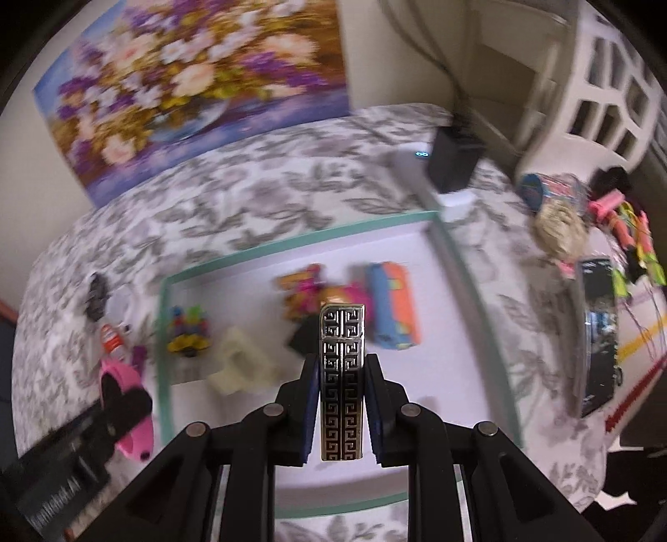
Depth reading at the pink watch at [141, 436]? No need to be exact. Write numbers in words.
nine centimetres
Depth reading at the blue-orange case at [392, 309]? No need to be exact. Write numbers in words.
nineteen centimetres
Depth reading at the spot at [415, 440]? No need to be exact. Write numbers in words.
seven centimetres
